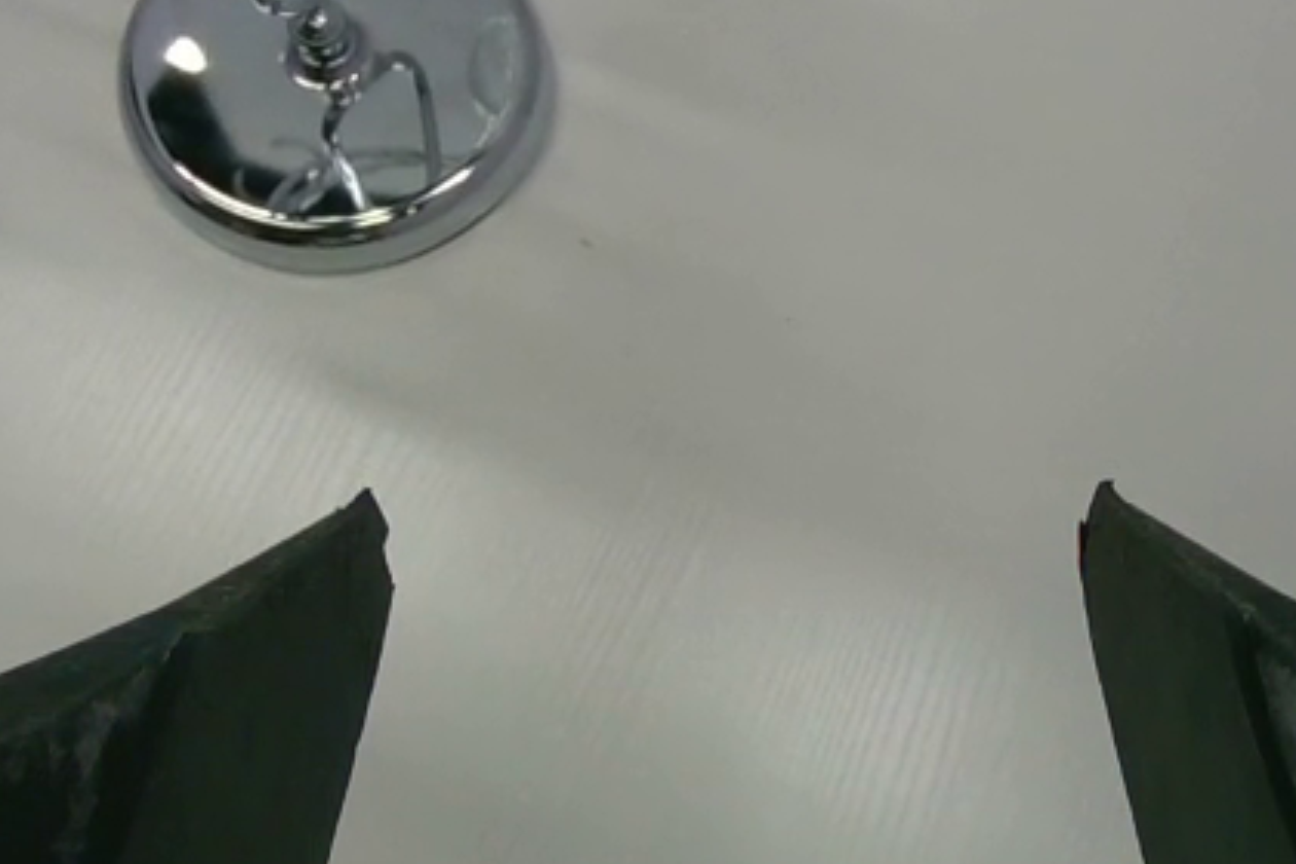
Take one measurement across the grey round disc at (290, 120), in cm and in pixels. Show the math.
True size ~ 14.0 cm
Endpoints: (154, 172), (538, 28)
Apparent size = sqrt((538 - 154)**2 + (172 - 28)**2) = 410 px
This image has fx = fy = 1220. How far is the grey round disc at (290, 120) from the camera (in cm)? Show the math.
Distance = focal length * true size / apparent size = 1220 * 14.0 / 410 = 41.7 cm
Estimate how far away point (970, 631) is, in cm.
40.4
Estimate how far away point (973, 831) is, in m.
0.385
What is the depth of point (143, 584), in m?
0.378
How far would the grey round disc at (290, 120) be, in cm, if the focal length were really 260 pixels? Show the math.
Distance = focal length * true size / apparent size = 260 * 14.0 / 410 = 8.9 cm
